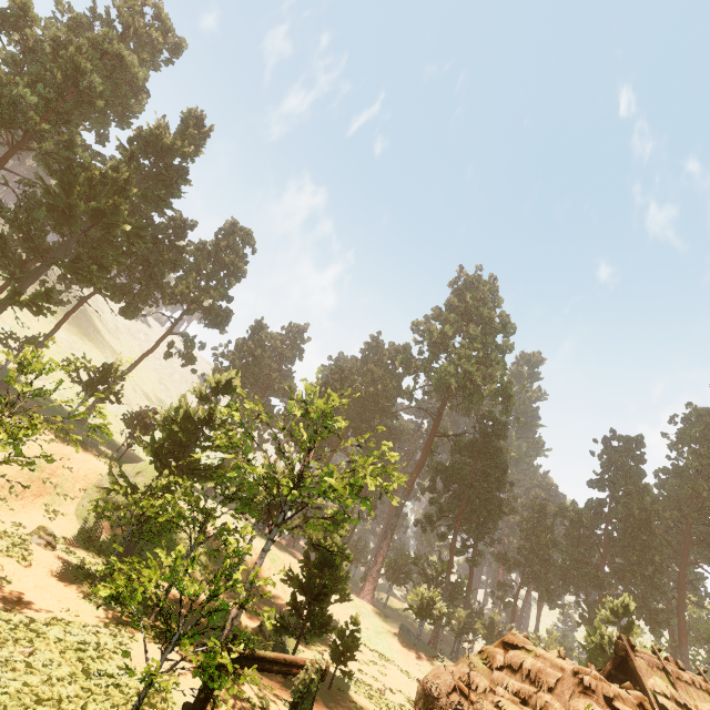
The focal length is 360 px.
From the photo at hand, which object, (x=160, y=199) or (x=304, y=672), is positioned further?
(x=160, y=199)

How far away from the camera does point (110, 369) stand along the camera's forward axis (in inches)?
1249

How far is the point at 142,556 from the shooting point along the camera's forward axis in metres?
24.6

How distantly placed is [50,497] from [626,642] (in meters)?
33.4

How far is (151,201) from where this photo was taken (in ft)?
115

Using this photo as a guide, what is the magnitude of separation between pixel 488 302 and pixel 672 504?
4059 cm

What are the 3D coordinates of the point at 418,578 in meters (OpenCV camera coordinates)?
(11.67, 40.89, 64.94)

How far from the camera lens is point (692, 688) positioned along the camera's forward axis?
14945 mm

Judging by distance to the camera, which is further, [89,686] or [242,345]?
[242,345]

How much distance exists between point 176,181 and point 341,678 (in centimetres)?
4339

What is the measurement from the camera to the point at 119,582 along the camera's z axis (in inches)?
326

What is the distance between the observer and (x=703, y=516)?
49.5m

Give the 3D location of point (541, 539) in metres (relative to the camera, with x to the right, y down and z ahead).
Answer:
(26.74, 26.42, 50.78)

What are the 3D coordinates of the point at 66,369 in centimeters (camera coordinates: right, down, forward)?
(-1188, 62, 1459)

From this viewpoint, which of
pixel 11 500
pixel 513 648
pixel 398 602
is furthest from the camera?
pixel 398 602

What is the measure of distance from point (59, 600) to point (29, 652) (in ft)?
17.0

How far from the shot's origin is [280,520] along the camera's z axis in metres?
18.2

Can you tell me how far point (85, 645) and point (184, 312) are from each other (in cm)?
3408

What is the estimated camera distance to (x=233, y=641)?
345 inches

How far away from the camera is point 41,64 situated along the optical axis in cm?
2959

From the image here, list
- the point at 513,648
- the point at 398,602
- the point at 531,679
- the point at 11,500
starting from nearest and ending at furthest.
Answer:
1. the point at 531,679
2. the point at 513,648
3. the point at 11,500
4. the point at 398,602

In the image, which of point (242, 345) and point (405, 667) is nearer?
point (405, 667)

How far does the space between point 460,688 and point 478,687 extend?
1.91ft
